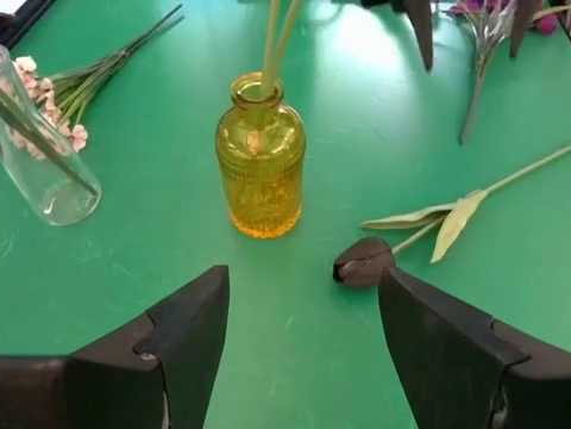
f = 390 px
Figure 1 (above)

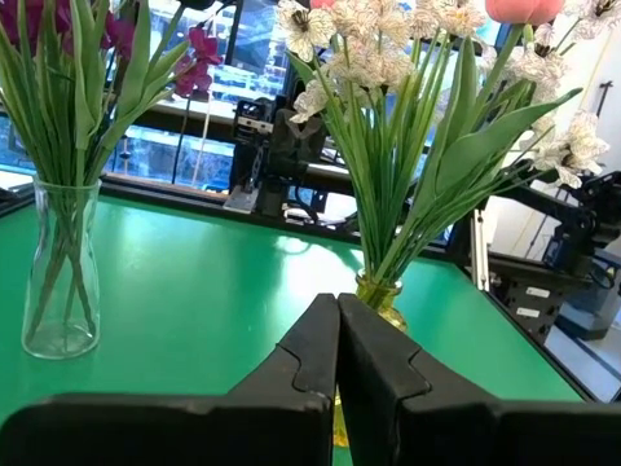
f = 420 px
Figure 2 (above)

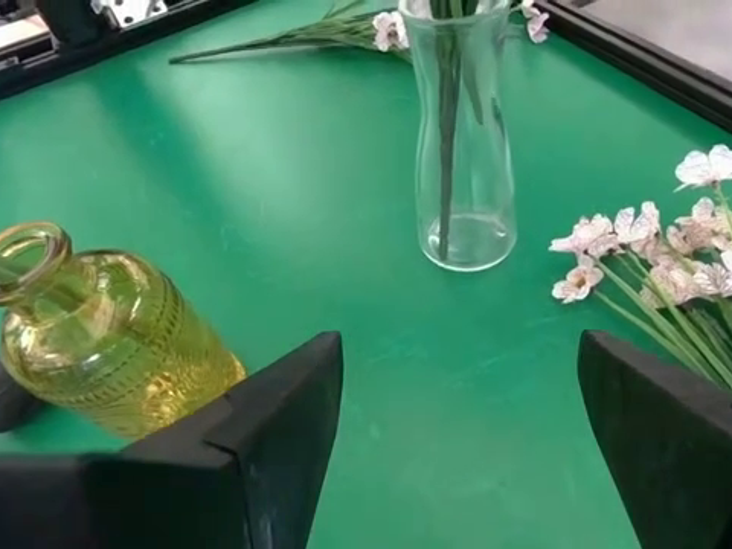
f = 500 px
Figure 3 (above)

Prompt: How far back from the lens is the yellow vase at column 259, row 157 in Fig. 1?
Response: I'd say 248 mm.

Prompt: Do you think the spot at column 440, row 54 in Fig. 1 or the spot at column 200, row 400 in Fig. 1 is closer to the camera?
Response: The spot at column 200, row 400 in Fig. 1 is closer.

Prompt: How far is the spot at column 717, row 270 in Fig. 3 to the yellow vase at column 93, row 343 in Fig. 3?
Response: Close to 280 mm.

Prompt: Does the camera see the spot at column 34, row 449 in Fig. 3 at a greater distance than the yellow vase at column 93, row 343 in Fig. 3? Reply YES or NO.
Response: YES

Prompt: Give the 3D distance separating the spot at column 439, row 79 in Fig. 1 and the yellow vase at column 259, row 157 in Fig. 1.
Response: ~300 mm

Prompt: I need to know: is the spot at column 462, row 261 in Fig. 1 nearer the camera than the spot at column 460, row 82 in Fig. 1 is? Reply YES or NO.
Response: YES

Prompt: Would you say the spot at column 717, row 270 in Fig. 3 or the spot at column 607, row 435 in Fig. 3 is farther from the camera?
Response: The spot at column 717, row 270 in Fig. 3 is further.

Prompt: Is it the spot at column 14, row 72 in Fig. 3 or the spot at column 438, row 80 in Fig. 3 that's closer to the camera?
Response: The spot at column 438, row 80 in Fig. 3, I think.

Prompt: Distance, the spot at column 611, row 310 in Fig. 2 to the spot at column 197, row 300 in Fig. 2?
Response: It's about 3326 mm.

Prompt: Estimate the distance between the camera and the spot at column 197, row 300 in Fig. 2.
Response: The camera is 459 mm from the spot at column 197, row 300 in Fig. 2.

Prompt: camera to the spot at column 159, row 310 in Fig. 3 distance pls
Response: I'd estimate 212 mm.

